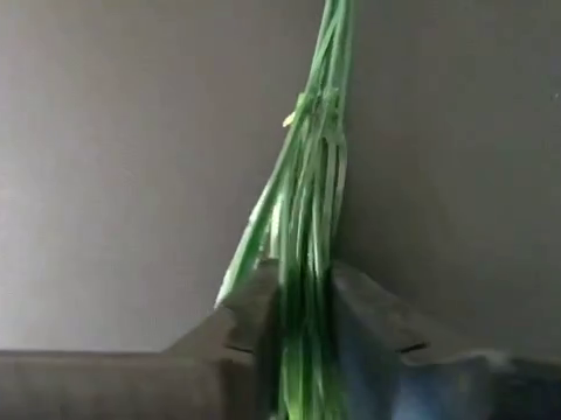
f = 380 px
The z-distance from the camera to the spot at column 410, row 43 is 11 centimeters.
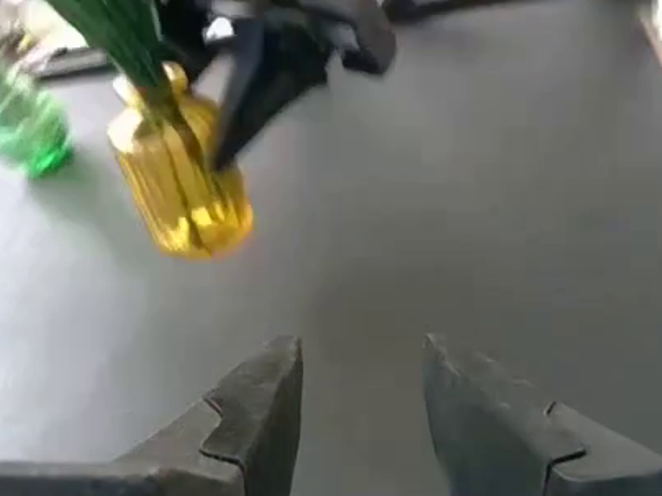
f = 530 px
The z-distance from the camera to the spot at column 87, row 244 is 44 centimeters.
